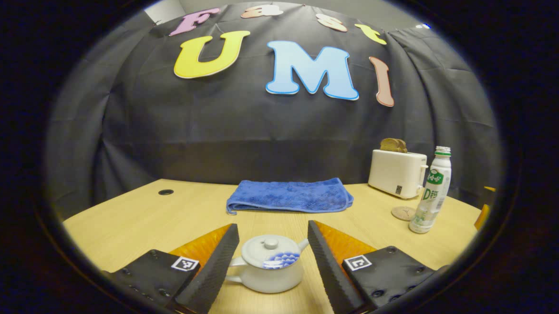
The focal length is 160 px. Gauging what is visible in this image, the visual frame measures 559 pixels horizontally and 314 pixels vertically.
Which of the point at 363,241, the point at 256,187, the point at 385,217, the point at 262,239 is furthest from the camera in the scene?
the point at 256,187

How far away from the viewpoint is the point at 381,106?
55.7 cm

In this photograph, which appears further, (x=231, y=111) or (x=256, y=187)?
(x=231, y=111)

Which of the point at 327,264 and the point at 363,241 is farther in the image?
the point at 363,241

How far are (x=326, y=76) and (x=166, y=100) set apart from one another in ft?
2.274

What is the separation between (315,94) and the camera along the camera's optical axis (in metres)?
0.532

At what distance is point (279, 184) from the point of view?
52.1 cm

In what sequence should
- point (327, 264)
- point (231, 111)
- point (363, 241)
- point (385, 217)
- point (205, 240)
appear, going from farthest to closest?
1. point (231, 111)
2. point (385, 217)
3. point (363, 241)
4. point (205, 240)
5. point (327, 264)

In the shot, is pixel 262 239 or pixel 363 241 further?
pixel 363 241

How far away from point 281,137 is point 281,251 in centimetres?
46.2

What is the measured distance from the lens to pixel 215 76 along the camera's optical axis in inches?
19.76

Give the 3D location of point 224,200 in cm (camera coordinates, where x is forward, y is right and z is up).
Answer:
(42.5, -16.6, -15.0)

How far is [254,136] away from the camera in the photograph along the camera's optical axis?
1.775 ft

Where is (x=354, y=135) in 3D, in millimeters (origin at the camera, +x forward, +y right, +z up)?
(562, 306, 99)

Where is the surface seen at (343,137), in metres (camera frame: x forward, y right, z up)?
(0.560, 0.251, 0.088)

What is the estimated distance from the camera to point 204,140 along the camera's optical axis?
1.748 feet

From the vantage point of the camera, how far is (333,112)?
54.4 cm

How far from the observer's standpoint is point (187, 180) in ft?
1.839

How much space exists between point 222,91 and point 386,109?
72.9 cm

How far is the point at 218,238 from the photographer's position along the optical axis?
10.4 cm

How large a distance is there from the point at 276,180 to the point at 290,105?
0.324 meters

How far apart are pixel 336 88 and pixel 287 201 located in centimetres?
51.4

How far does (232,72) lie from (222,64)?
0.229 feet
